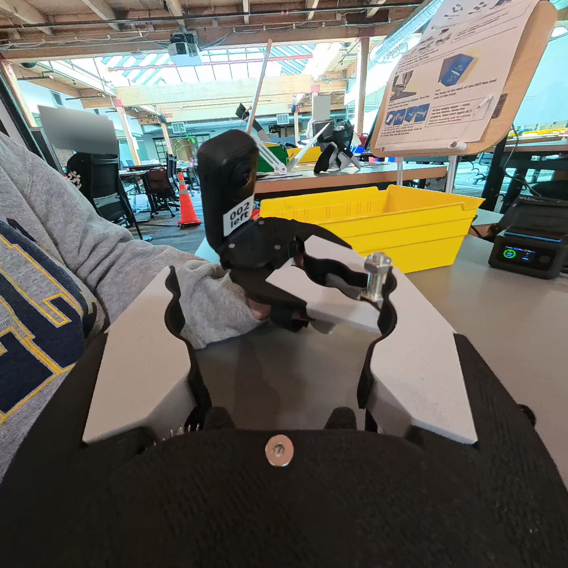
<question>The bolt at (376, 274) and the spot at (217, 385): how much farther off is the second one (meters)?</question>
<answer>0.06</answer>
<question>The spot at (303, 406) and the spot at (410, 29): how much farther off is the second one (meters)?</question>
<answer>4.04</answer>
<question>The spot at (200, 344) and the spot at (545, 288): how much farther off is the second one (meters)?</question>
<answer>0.05</answer>
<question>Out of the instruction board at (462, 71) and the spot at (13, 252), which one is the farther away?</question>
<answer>instruction board at (462, 71)</answer>
